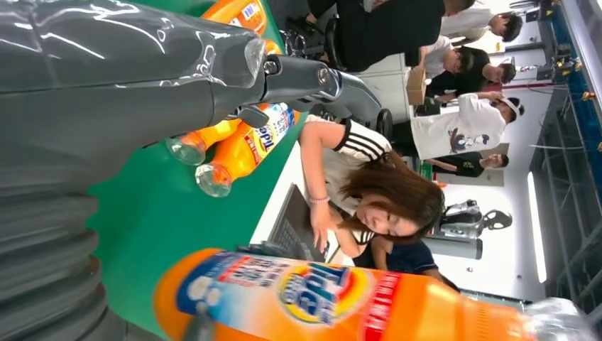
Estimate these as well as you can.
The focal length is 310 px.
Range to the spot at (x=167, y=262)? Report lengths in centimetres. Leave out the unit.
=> 48.2
